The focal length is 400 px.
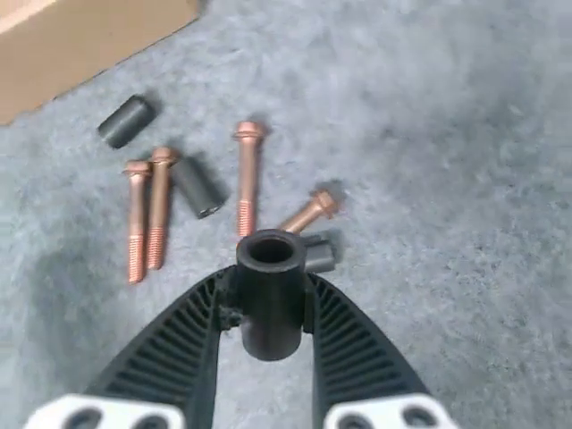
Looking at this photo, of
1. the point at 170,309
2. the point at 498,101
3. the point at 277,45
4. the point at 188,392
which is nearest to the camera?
the point at 188,392

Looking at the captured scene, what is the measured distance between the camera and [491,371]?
0.214 meters

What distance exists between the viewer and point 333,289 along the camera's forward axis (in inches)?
4.68

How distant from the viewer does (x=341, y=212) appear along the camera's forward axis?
0.764ft

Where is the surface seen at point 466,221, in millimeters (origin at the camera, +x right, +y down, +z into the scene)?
(100, 7, 219)

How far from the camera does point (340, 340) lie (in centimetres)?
9.8

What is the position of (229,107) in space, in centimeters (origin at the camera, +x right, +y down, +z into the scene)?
(-3.2, -6.2, 24.8)

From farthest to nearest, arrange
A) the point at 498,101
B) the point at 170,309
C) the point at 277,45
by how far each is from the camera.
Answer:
the point at 277,45 > the point at 498,101 > the point at 170,309

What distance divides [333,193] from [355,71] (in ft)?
0.232

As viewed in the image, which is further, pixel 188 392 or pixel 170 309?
pixel 170 309

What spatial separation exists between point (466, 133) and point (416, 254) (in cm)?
7.1

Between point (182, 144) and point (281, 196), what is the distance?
71mm

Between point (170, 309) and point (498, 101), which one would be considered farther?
point (498, 101)

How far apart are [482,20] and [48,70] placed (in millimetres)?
246

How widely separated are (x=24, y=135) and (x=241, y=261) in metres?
0.236

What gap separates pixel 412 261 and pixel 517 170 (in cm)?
7.2

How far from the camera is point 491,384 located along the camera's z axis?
213 millimetres

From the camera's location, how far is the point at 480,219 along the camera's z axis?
0.218m

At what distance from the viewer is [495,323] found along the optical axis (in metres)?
0.215

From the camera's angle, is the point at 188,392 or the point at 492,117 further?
the point at 492,117

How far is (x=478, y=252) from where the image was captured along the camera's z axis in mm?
218

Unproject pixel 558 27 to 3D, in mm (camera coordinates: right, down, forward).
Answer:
(146, -96, 213)

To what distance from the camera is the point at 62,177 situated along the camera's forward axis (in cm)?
26.7
